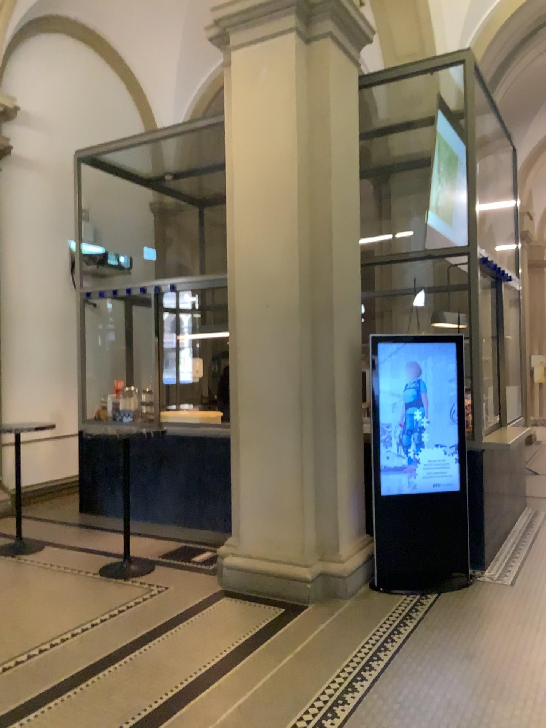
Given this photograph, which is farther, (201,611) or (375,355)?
(375,355)

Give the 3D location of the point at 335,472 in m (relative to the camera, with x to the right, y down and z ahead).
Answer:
(0.46, 0.83, 4.37)

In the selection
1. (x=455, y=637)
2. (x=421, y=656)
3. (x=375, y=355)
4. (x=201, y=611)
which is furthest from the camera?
(x=375, y=355)

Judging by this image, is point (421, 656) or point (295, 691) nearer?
point (295, 691)

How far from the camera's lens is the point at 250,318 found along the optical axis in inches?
175

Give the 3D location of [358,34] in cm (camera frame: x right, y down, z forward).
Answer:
(65, -242, 458)

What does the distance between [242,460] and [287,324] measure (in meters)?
1.07

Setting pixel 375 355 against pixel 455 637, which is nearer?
pixel 455 637

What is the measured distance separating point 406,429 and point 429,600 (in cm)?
117

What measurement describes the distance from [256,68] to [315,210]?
45.5 inches

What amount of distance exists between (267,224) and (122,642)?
287 centimetres

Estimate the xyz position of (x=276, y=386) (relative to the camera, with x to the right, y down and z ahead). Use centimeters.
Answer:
(3, 22, 433)

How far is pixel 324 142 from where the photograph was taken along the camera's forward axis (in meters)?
4.36

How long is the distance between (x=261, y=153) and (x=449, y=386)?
2218 millimetres

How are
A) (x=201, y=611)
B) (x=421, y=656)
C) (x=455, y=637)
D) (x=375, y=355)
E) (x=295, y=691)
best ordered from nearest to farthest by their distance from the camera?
(x=295, y=691)
(x=421, y=656)
(x=455, y=637)
(x=201, y=611)
(x=375, y=355)

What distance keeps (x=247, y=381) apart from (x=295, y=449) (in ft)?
2.00

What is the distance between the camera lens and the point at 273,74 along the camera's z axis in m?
4.38

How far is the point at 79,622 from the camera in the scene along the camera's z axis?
12.5 ft

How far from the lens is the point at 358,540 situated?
4645 millimetres

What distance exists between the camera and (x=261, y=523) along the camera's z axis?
4410 mm

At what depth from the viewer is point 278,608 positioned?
4.00 metres

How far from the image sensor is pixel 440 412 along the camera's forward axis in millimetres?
4562

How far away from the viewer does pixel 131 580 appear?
4.51 m
